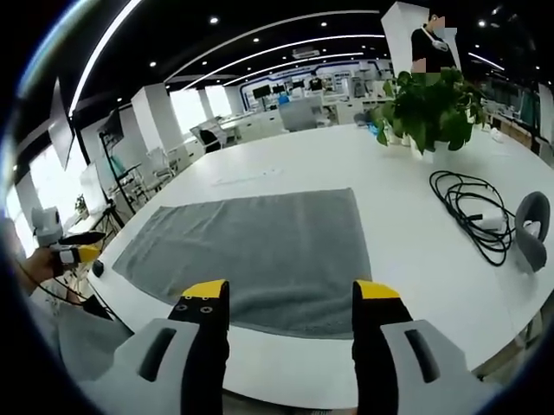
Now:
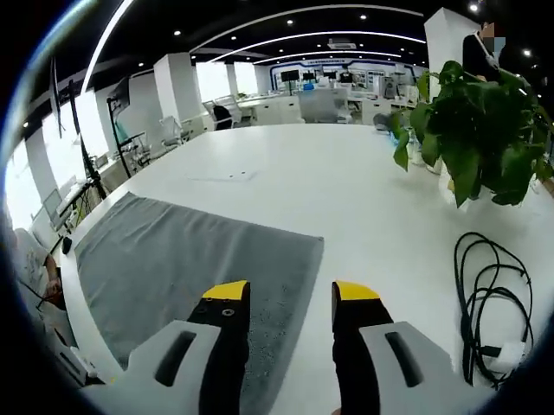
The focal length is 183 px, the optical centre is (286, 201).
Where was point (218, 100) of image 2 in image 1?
[202, 125]
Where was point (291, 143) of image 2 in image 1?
[297, 146]
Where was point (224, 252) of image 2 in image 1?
[294, 210]
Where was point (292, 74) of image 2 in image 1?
[263, 90]
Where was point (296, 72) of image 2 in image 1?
[267, 87]
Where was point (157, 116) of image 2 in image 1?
[141, 150]
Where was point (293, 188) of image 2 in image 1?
[317, 170]
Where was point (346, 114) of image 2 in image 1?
[324, 119]
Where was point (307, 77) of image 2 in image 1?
[277, 90]
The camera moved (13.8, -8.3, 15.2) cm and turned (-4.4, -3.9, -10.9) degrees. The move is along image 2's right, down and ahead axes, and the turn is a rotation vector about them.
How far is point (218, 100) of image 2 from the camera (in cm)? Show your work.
In image 1: (202, 125)
Lens distortion: too large to triangulate
Depth by eye ≈ 242.2 cm
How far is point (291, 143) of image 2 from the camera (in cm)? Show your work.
In image 1: (297, 146)
Lens distortion: small
Without the rotation = (297, 146) rotated by (4.4, 3.9, 10.9) degrees = (322, 134)
Parallax in x = 322 - 291 = 31 px
Pixels from centre = 322 - 286 = 36 px
Depth = (focal length · move right - pixels from centre · move ahead) / parallax = (183 · 13.8 - 36 · 15.2) / 31 = (2525.4 - 547.2) / 31 = 1978.2 / 31 = 63.8 cm
